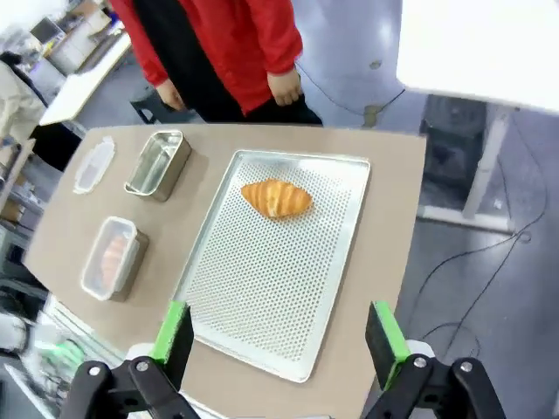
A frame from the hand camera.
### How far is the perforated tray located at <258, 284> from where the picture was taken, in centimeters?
55.7 centimeters from the camera.

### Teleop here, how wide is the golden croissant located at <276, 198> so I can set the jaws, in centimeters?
That'd be about 6.8 centimeters.

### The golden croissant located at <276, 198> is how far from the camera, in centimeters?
Its depth is about 57.1 centimeters.

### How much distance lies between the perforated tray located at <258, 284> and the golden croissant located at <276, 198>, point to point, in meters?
My estimate is 0.157 meters.

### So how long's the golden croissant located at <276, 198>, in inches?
5.2 inches.

